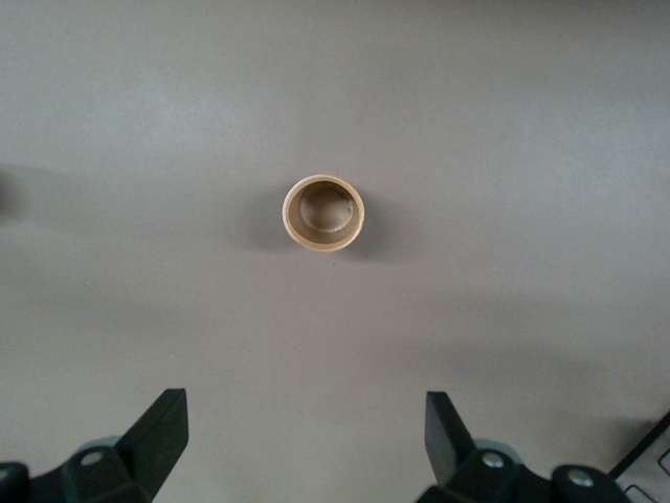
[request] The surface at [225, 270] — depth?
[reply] around 55.2 centimetres
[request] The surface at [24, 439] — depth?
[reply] around 59.7 centimetres
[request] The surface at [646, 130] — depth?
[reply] around 51.2 centimetres
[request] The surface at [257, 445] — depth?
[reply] around 59.2 centimetres
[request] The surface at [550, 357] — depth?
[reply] around 56.1 centimetres
